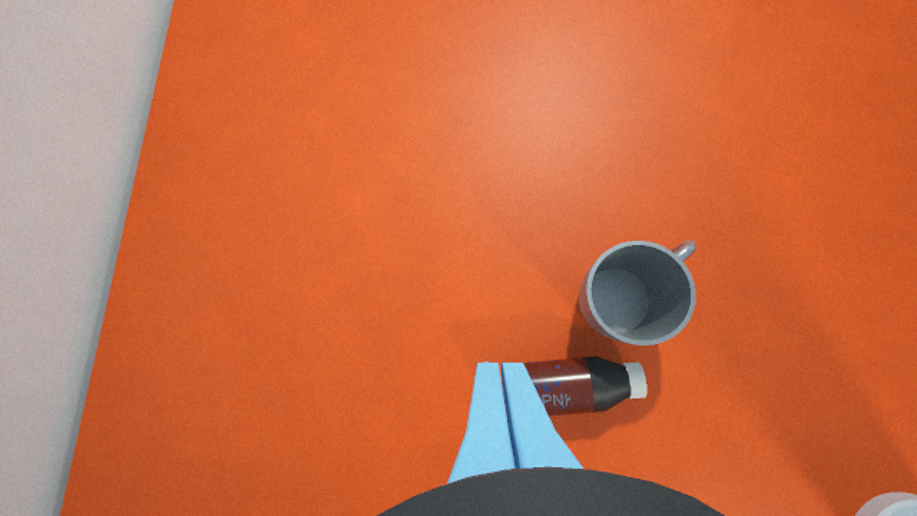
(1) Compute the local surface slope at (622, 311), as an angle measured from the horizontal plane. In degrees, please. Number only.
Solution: 0
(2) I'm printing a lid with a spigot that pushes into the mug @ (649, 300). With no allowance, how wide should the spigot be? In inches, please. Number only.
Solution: 2.9
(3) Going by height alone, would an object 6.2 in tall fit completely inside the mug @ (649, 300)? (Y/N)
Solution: N
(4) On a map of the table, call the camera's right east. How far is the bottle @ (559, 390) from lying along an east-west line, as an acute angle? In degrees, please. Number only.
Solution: 6
